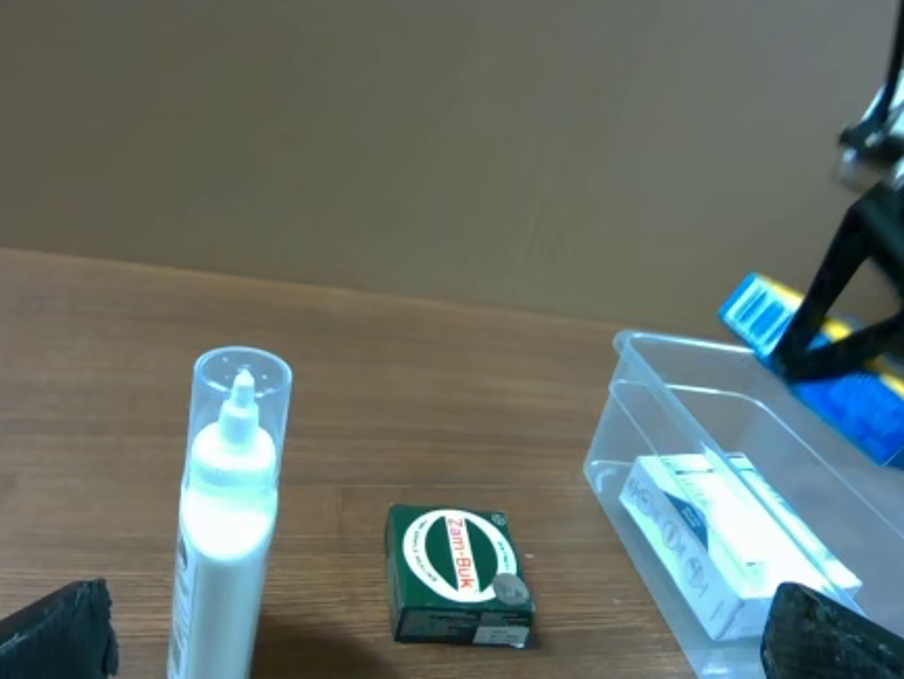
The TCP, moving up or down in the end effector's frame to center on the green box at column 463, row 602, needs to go 5.9 inches down.
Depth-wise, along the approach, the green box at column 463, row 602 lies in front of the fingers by 6.1 inches.
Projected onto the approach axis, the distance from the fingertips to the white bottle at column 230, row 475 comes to 3.9 inches.
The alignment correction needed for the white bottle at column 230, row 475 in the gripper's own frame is 2.5 inches to the left and 1.7 inches down.
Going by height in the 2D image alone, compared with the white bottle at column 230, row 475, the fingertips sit lower.
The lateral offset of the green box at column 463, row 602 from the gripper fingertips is 0.4 inches to the right.
